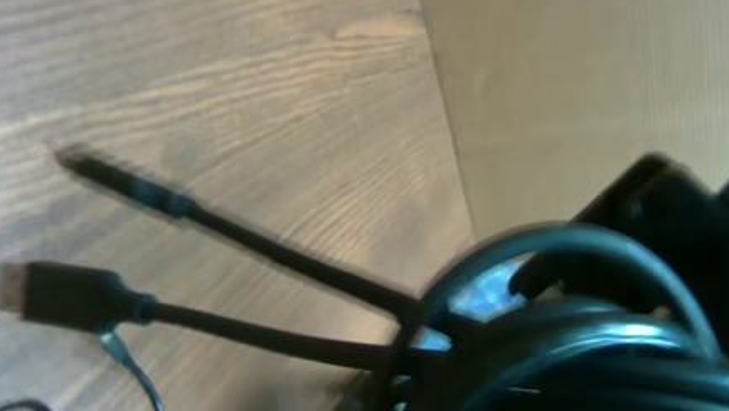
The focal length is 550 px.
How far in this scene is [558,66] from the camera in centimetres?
77.7

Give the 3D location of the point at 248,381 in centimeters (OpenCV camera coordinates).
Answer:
(-10.2, 15.6, 48.9)

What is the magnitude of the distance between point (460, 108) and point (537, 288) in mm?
738

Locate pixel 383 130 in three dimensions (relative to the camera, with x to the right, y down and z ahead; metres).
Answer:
(0.025, -0.097, 0.716)

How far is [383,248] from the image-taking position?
27.32 inches

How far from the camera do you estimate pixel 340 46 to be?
654 millimetres

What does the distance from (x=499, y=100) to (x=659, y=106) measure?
0.751 feet

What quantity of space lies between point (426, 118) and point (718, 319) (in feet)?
2.40

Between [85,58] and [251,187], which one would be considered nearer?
[85,58]

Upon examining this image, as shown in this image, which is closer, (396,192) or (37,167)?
(37,167)

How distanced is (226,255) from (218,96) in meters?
0.14

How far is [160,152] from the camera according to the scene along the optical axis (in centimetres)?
43.7

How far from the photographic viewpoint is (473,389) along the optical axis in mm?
78

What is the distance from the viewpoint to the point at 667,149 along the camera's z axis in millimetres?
740

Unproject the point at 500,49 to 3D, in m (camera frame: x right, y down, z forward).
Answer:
(0.203, -0.231, 0.809)

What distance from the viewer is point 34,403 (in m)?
0.35

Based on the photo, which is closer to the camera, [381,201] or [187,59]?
[187,59]

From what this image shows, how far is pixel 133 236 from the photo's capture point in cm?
41.1

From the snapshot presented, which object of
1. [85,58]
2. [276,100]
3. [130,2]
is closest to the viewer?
[85,58]

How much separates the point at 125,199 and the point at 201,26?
16.8 centimetres

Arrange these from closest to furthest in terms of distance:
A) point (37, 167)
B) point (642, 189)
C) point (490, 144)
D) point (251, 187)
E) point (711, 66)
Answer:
point (642, 189), point (37, 167), point (251, 187), point (711, 66), point (490, 144)

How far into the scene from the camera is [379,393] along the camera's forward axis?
0.09 meters

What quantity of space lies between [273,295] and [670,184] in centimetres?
43.0
